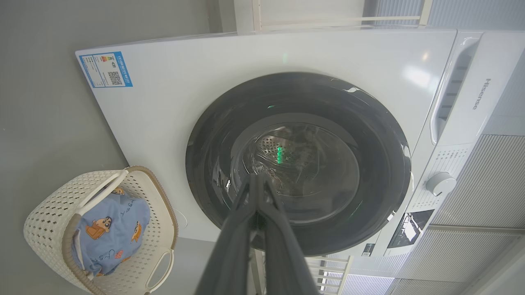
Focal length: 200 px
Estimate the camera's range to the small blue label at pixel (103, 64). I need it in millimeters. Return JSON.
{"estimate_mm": 377}
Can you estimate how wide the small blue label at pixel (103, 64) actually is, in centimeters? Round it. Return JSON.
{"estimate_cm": 6}
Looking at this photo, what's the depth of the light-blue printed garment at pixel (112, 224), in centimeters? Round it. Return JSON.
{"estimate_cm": 38}
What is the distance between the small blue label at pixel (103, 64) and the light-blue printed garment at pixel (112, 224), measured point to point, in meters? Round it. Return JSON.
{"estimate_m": 0.31}
